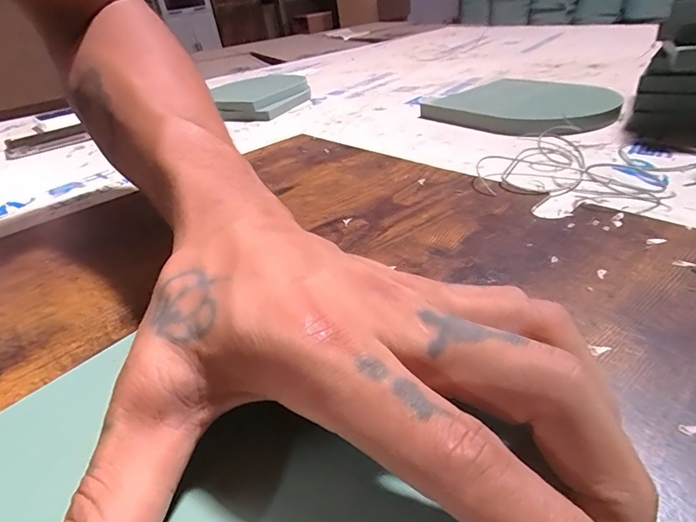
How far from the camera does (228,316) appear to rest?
10.8 centimetres

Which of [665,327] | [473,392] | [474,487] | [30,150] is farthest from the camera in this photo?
[30,150]

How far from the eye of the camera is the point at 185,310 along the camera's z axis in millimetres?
119

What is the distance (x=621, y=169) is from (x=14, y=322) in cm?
39.4

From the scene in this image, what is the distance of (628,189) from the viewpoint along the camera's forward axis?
268 mm

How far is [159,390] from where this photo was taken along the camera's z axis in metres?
0.108

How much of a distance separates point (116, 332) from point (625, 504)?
0.209 m

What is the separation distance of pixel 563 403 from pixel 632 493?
23mm

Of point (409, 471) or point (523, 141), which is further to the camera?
point (523, 141)

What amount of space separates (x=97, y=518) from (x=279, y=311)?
0.197 feet

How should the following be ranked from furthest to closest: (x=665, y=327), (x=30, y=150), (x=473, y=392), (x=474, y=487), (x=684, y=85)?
(x=30, y=150) → (x=684, y=85) → (x=665, y=327) → (x=473, y=392) → (x=474, y=487)

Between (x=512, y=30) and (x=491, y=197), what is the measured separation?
0.735 m

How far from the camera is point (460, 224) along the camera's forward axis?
0.253 meters

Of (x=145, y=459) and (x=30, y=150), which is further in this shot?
(x=30, y=150)

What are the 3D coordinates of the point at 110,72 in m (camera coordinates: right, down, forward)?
(-0.133, -0.105, 0.229)

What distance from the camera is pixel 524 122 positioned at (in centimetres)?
36.8

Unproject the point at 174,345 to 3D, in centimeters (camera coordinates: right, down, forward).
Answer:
(-4.8, 2.4, 11.4)

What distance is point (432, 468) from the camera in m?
0.084

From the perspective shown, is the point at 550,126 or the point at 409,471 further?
the point at 550,126

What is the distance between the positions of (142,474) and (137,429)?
0.011m

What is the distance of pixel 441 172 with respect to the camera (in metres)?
0.322

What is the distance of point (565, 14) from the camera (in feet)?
4.019

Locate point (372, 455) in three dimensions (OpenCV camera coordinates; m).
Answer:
(0.006, 0.044, 0.093)
